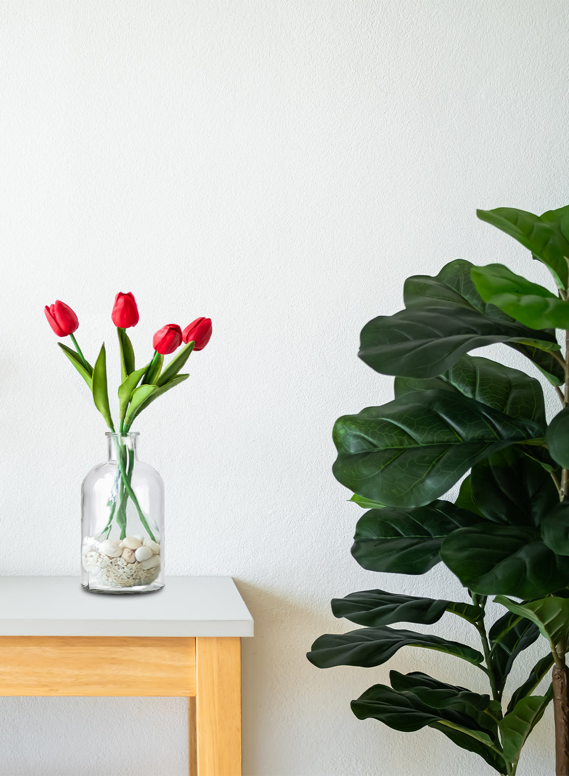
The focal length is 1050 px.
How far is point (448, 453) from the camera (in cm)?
98.4
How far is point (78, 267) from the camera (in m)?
1.358
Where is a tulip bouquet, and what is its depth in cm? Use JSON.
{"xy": [129, 407], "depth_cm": 121.2}
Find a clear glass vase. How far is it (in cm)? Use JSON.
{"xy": [123, 523], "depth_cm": 118.6}
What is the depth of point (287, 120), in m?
1.375
